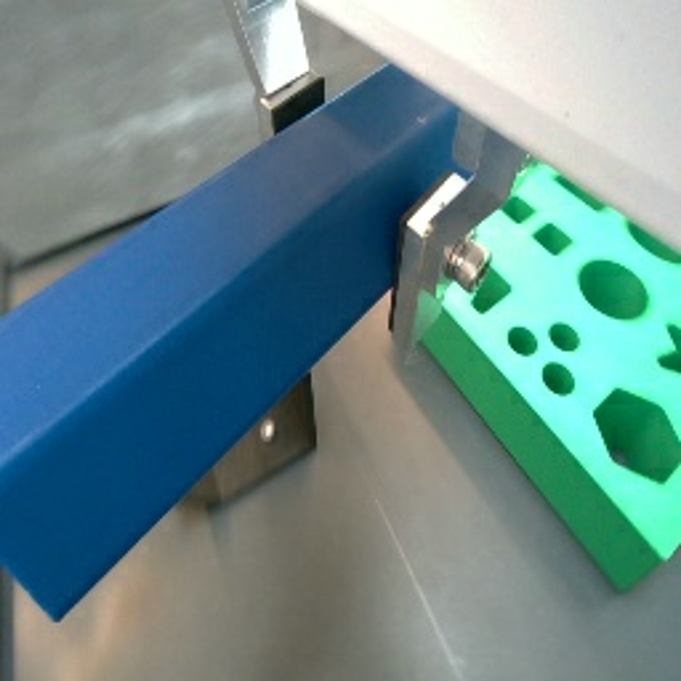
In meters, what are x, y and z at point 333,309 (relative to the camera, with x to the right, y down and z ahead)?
(0.000, -0.006, 0.116)

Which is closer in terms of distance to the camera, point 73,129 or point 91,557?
point 91,557

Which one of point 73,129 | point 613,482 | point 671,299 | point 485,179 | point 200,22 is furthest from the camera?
point 200,22

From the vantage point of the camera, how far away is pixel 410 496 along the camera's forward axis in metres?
0.30

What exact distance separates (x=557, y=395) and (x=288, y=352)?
0.784 feet

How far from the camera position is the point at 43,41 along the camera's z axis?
436 mm

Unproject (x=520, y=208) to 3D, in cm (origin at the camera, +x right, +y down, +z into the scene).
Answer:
(17.8, -9.4, 39.3)

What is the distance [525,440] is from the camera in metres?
0.29

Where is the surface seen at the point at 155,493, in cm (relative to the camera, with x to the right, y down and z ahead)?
(-4.0, 2.6, 9.3)

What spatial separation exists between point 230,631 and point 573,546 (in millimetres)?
232

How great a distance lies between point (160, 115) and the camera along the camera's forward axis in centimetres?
46.7

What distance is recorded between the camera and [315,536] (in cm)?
29.0

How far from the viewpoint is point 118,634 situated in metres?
0.26

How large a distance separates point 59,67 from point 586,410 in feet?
1.81

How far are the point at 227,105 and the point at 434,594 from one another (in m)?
0.44

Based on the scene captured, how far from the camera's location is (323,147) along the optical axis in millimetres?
113

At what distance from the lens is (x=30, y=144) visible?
17.05 inches

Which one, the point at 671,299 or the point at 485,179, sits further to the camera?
the point at 671,299

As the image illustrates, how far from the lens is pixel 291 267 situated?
0.10m

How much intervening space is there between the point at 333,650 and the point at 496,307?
21.6 centimetres

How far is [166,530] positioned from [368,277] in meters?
0.25

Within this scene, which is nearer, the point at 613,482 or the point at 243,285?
the point at 243,285

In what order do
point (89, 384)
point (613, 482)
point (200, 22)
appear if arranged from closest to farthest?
point (89, 384) < point (613, 482) < point (200, 22)
